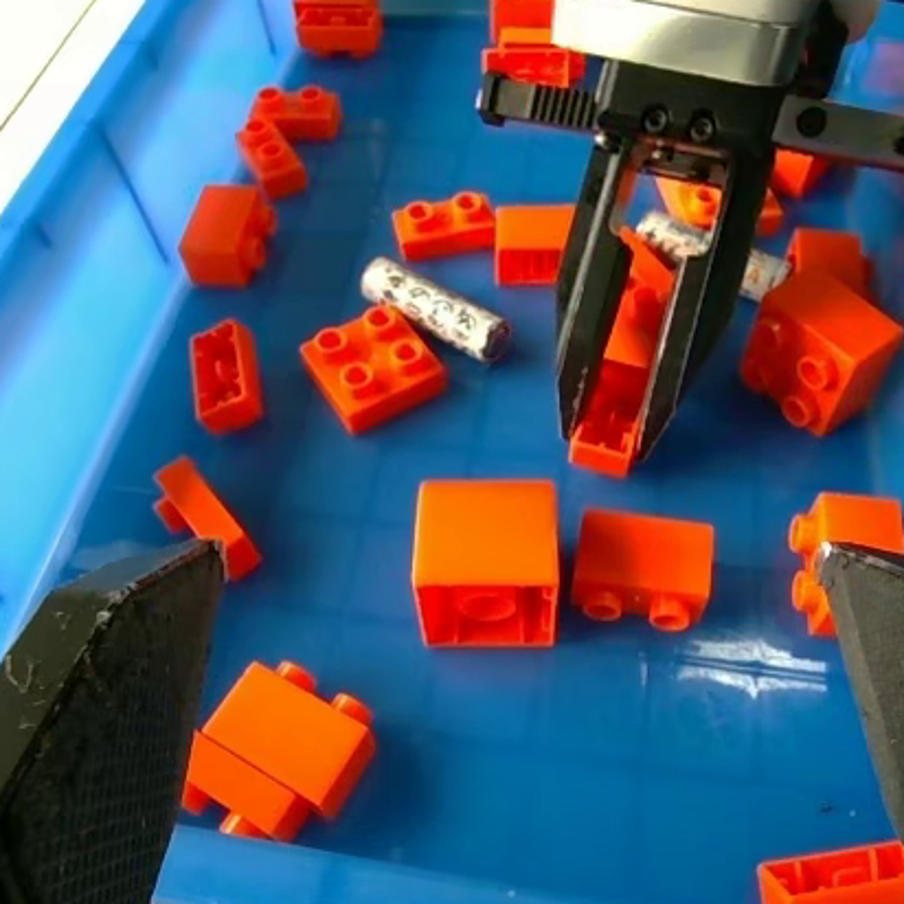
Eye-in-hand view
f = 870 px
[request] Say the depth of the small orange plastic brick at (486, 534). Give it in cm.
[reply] Roughly 17.9 cm
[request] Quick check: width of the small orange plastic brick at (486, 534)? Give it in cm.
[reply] Roughly 2.9 cm
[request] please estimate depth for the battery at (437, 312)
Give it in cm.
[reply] Roughly 23.8 cm
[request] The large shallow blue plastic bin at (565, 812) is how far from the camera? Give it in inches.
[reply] Roughly 6.9 in
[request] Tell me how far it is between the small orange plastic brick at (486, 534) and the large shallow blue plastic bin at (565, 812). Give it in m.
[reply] Roughly 0.059 m
